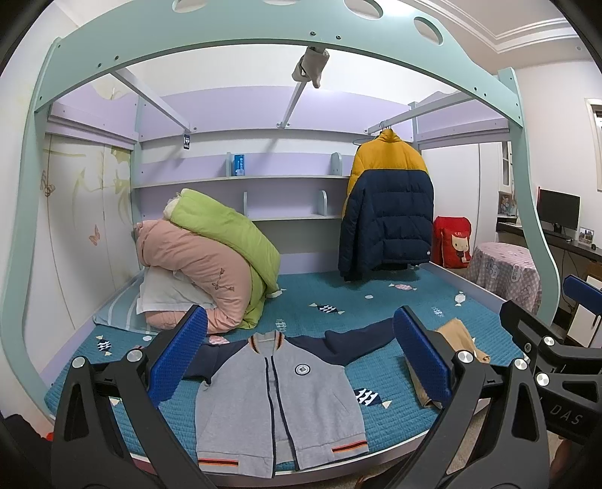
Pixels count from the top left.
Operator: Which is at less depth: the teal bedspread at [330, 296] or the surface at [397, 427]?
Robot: The surface at [397, 427] is closer to the camera.
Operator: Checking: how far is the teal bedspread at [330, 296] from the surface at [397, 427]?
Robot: ~797 mm
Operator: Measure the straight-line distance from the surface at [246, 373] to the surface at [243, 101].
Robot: 1361 mm
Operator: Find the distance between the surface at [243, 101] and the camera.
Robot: 1151 mm.
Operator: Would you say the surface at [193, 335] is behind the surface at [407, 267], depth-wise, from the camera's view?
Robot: No
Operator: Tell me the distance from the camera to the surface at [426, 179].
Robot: About 1123 mm from the camera.
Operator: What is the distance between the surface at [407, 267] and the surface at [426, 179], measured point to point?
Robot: Somewhere around 572 mm.
